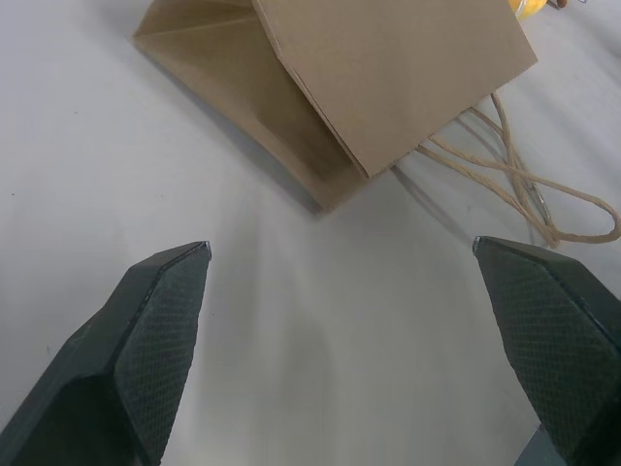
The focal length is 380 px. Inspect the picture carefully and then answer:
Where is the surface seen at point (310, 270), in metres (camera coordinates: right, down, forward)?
(0.000, 0.015, 0.153)

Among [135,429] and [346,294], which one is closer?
[135,429]

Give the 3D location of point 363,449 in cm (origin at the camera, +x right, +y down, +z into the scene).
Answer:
(1.7, 7.1, 12.4)

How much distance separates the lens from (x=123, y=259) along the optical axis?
5.15 inches

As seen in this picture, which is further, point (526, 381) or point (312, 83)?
point (312, 83)

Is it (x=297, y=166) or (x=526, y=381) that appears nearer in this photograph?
(x=526, y=381)

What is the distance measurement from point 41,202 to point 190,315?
8.6 cm

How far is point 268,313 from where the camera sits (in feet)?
0.46

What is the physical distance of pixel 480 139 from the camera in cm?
24.3

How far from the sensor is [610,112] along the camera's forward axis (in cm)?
32.9

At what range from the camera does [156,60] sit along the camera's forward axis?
0.595 ft

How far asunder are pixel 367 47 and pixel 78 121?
125 mm

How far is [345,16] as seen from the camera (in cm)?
16.1

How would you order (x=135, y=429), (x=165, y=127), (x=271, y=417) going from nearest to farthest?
(x=135, y=429) < (x=271, y=417) < (x=165, y=127)

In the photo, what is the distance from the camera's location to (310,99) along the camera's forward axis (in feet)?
0.47

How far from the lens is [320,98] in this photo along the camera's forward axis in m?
0.14

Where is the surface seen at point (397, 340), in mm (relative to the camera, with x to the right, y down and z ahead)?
(34, 41, 149)

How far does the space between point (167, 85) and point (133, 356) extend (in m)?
0.15

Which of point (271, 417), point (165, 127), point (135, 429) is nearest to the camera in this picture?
point (135, 429)

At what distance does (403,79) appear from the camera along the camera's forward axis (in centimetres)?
17.7

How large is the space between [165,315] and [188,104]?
134 millimetres

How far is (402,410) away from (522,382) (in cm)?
6.5

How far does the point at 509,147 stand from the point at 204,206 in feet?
0.67
